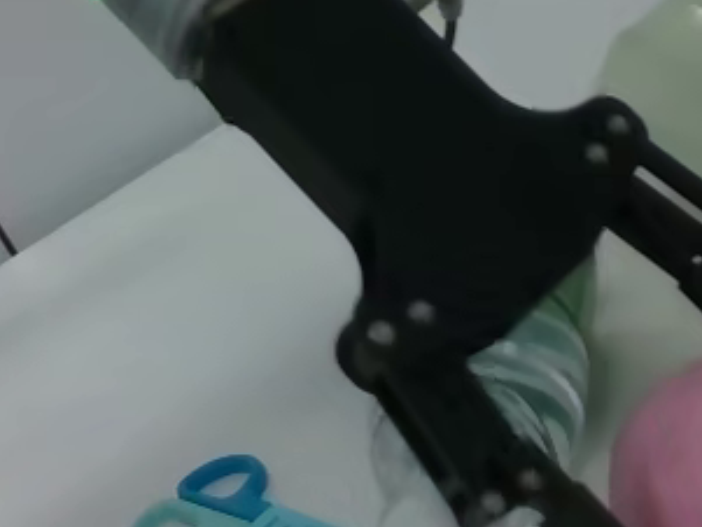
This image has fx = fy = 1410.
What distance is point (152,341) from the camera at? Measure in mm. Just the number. 630
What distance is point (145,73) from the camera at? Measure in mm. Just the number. 886
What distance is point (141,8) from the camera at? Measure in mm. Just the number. 318
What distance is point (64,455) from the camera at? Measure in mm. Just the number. 569
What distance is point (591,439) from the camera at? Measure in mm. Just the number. 413
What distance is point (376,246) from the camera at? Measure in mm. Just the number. 296
